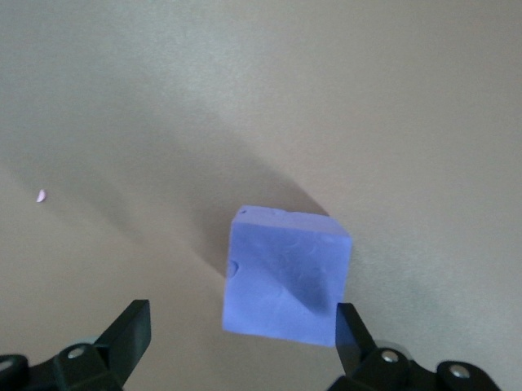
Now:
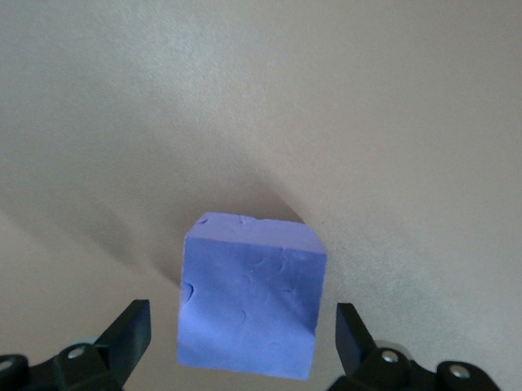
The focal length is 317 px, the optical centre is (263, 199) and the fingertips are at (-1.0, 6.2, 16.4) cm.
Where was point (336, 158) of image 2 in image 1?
[357, 158]
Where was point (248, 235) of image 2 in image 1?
[283, 222]
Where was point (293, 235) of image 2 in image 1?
[320, 224]
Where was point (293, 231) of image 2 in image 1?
[320, 221]
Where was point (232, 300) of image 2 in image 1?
[271, 276]
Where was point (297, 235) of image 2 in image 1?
[324, 224]
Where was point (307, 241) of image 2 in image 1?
[333, 229]
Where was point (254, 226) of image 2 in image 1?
[286, 217]
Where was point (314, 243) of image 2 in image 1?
[339, 231]
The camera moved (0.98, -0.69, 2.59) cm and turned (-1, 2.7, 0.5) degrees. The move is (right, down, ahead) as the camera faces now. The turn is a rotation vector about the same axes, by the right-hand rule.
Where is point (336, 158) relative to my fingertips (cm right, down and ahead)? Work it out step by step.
Match in image 1: (357, 158)
Lens distortion: small
With the camera's turn undone = (357, 158) rotated by (1, -2.7, -0.5) degrees = (341, 152)
Shift in y = 152 - 158 = -6 px, too small to triangulate
Estimated depth ≈ 18.4 cm
Right of the camera = (x - centre x) * depth / focal length = (336 - 263) * 18.4 / 317 = 4.2 cm
Down from the camera = (y - centre y) * depth / focal length = (158 - 199) * 18.4 / 317 = -2.4 cm
Offset = (right, down, depth) - fingertips = (4.2, -2.4, 18.4) - (-1.0, 6.2, 16.4) = (5.2, -8.6, 2.0) cm
Between the fingers? no
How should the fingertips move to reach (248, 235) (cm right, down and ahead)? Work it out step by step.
Match in image 1: (283, 222)
Lens distortion: small
With the camera's turn undone = (283, 222) rotated by (1, -2.7, -0.5) degrees = (268, 216)
Shift in x = 268 - 248 = 20 px
Pixels from centre = 268 - 263 = 5 px
Depth = (focal length * move right - pixels from centre * move ahead) / shift = (317 * 0.98 - 5 * 2.59) / 20 = (310.66 - 12.95) / 20 = 297.71 / 20 = 14.9 cm
Right of the camera = (x - centre x) * depth / focal length = (248 - 263) * 14.9 / 317 = -0.7 cm
Down from the camera = (y - centre y) * depth / focal length = (235 - 199) * 14.9 / 317 = 1.7 cm
Offset = (right, down, depth) - fingertips = (-0.7, 1.7, 14.9) - (-1.0, 6.2, 16.4) = (0.3, -4.5, -1.5) cm
Between the fingers? no
